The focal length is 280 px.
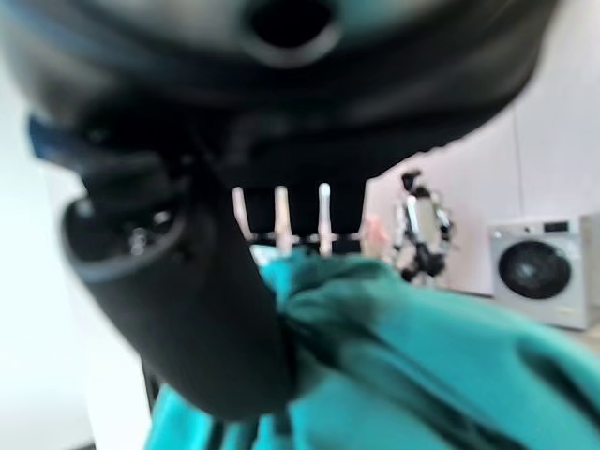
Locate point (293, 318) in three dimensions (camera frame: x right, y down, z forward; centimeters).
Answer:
(-0.2, 2.7, 9.0)

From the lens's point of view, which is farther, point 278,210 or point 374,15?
point 278,210

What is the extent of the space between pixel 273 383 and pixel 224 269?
37 mm

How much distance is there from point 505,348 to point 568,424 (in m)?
0.020

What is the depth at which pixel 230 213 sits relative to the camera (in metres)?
0.070

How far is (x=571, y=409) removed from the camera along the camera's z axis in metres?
0.067

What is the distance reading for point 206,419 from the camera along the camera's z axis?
112 millimetres

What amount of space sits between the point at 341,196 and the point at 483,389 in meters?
0.073

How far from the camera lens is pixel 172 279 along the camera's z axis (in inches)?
2.40

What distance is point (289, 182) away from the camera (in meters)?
0.082

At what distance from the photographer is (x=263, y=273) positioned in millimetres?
106

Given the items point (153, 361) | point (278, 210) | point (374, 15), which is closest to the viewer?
point (374, 15)

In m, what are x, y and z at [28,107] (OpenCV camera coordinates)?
(-0.053, -0.025, 0.055)

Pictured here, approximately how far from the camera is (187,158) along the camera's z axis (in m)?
0.063

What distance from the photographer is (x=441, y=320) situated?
0.081 metres

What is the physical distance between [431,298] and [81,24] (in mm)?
103

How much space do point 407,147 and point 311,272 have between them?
55 millimetres

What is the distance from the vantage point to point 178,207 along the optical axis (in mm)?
63

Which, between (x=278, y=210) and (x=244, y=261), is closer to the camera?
(x=244, y=261)

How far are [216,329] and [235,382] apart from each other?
0.059 feet

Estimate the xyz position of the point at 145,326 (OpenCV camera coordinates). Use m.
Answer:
(-0.034, 0.021, 0.063)

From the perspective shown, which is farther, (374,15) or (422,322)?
(422,322)

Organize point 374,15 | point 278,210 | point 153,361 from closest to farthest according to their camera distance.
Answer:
point 374,15 < point 153,361 < point 278,210
